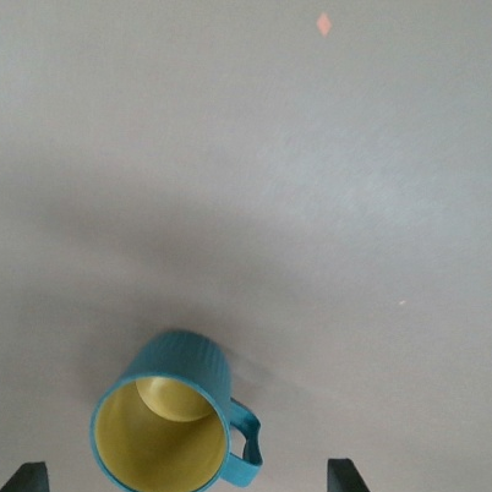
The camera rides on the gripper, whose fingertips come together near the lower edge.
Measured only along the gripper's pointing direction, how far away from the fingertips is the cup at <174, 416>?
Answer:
19.6 centimetres.
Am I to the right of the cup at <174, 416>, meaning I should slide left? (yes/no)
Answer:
Yes.
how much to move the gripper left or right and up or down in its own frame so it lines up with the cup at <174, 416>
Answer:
2.2 centimetres left, then 5.6 centimetres down.
